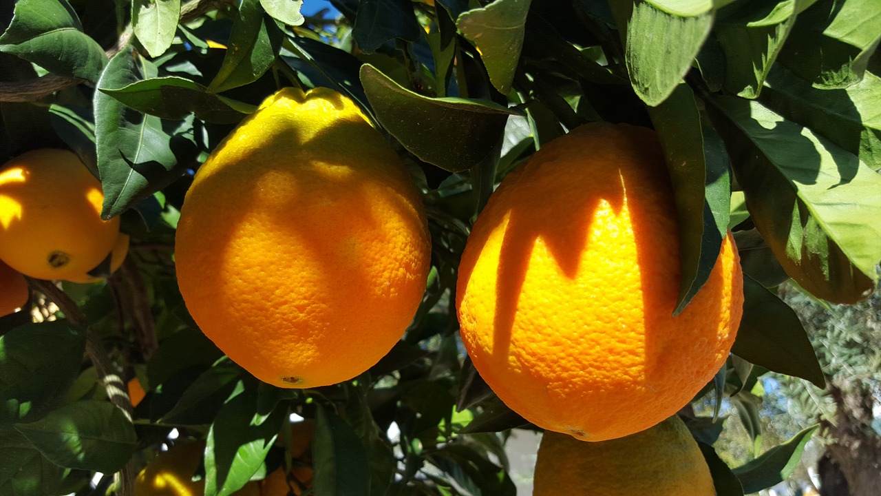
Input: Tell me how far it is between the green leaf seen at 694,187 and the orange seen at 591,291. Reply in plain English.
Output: They're about 40 millimeters apart.
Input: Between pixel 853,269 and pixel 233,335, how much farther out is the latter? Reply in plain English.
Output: I'd say 41 millimeters.
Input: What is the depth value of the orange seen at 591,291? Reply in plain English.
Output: I'd estimate 279 millimeters.
